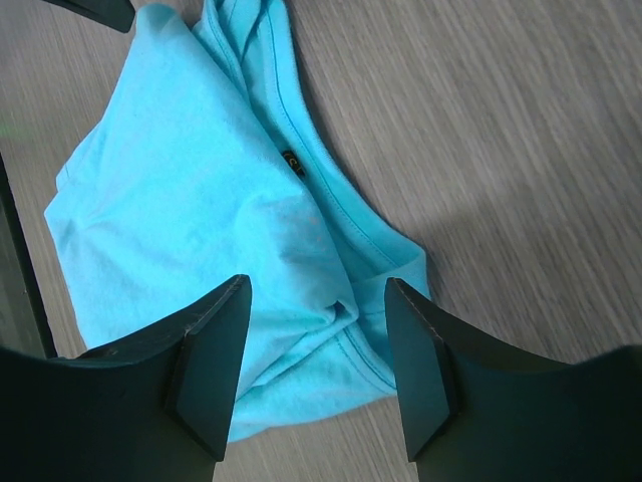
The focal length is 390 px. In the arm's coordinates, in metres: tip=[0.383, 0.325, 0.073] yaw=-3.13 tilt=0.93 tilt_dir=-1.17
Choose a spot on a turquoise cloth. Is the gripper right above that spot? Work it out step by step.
Turquoise cloth: at (179, 198)
Spot straight below the gripper: (345, 279)
Gap right in the picture ≈ -0.111 m
Gap up in the picture ≈ 0.038 m
Picture right, in the arm's axes = (cos(yaw), sin(yaw)) = (cos(-3.13), sin(-3.13)) = (-1.000, -0.012)
Picture up, in the arm's axes = (-sin(yaw), cos(yaw)) = (0.012, -1.000)
Move = gap right · picture right + gap up · picture up = -0.111 · (-1.000, -0.012) + 0.038 · (0.012, -1.000) = (0.111, -0.037) m
Target = tip + move = (0.383, 0.325) + (0.111, -0.037) = (0.494, 0.288) m
Distance to move = √(0.111² + (-0.037)²) = 0.117 m
Lined up (within 0.02 m)? 0.117 ≥ 0.02, so no
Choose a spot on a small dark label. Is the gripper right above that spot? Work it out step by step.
Small dark label: at (288, 155)
Spot straight below the gripper: (345, 279)
Gap right in the picture ≈ -0.042 m
Gap up in the picture ≈ 0.060 m
Picture right, in the arm's axes = (cos(yaw), sin(yaw)) = (cos(-3.13), sin(-3.13)) = (-1.000, -0.012)
Picture up, in the arm's axes = (-sin(yaw), cos(yaw)) = (0.012, -1.000)
Move = gap right · picture right + gap up · picture up = -0.042 · (-1.000, -0.012) + 0.060 · (0.012, -1.000) = (0.043, -0.059) m
Target = tip + move = (0.383, 0.325) + (0.043, -0.059) = (0.426, 0.266) m
Distance to move = √(0.043² + (-0.059)²) = 0.073 m
Lined up (within 0.02 m)? 0.073 ≥ 0.02, so no
